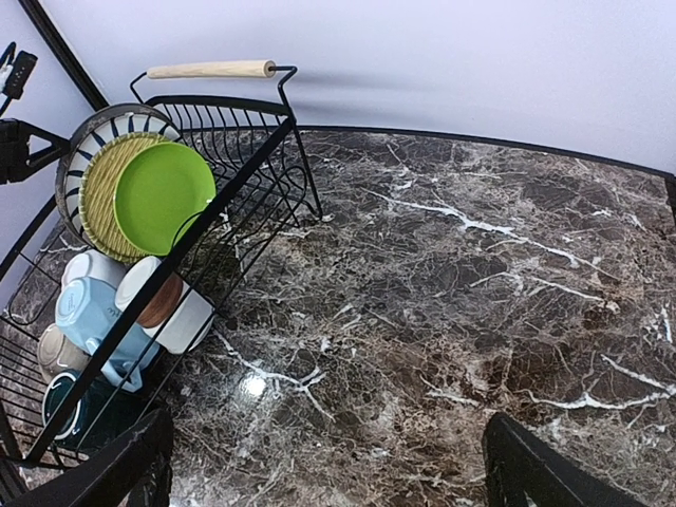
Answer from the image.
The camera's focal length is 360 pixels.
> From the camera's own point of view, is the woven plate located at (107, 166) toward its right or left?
Left.
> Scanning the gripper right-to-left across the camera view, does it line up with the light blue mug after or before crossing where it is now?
After.
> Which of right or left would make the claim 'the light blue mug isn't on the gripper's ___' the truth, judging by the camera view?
Right.
